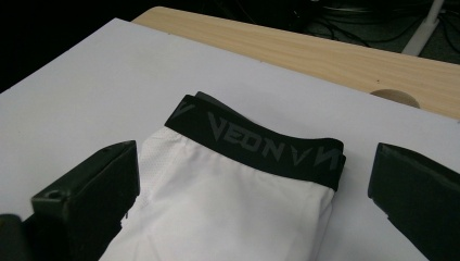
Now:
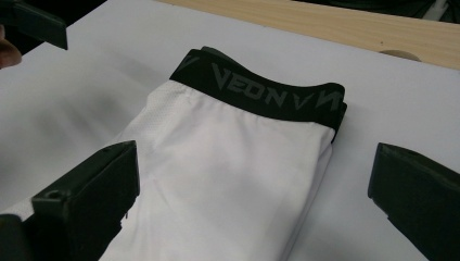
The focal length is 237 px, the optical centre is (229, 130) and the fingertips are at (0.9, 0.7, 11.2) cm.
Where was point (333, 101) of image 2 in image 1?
[332, 160]
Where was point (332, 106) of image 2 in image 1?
[331, 165]
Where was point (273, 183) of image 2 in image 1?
[272, 246]
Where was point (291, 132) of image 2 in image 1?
[289, 190]
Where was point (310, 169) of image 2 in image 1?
[310, 233]
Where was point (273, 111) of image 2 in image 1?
[271, 165]
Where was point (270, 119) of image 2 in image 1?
[268, 173]
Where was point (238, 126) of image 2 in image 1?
[235, 180]
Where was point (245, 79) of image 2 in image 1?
[242, 129]
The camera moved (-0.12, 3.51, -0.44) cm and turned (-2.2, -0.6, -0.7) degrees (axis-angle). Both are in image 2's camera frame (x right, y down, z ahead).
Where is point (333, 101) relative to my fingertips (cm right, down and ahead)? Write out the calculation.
Same point in image 1: (332, 160)
Lens distortion: small
Without the rotation = (332, 160) rotated by (2.2, 0.6, 0.7) degrees = (334, 152)
Shift in y = 152 - 101 = 51 px
Pixels from centre = 152 - 130 = 22 px
Depth = (focal length · move down - pixels from centre · move ahead) / shift = (237 · 3.51 - 22 · (-0.44)) / 51 = (831.87 - (-9.68)) / 51 = 841.55 / 51 = 16.5 cm
Right of the camera = (x - centre x) · depth / focal length = (333 - 229) · 16.5 / 237 = 7.2 cm
Down from the camera = (y - centre y) · depth / focal length = (101 - 130) · 16.5 / 237 = -2.0 cm
From the fingertips = (right, down, depth) - fingertips = (7.2, -2.0, 16.5) - (0.9, 0.7, 11.2) = (6.3, -2.7, 5.3) cm
Between the fingers? no
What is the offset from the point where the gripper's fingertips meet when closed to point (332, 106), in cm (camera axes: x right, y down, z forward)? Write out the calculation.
Same point in image 1: (331, 165)
Lens distortion: small
Without the rotation = (331, 165) rotated by (2.2, 0.6, 0.7) degrees = (333, 157)
Shift in y = 157 - 106 = 51 px
Pixels from centre = 157 - 130 = 27 px
Depth = (focal length · move down - pixels from centre · move ahead) / shift = (237 · 3.51 - 27 · (-0.44)) / 51 = (831.87 - (-11.88)) / 51 = 843.75 / 51 = 16.5 cm
Right of the camera = (x - centre x) · depth / focal length = (332 - 229) · 16.5 / 237 = 7.2 cm
Down from the camera = (y - centre y) · depth / focal length = (106 - 130) · 16.5 / 237 = -1.7 cm
From the fingertips = (right, down, depth) - fingertips = (7.2, -1.7, 16.5) - (0.9, 0.7, 11.2) = (6.3, -2.4, 5.3) cm
Between the fingers? no
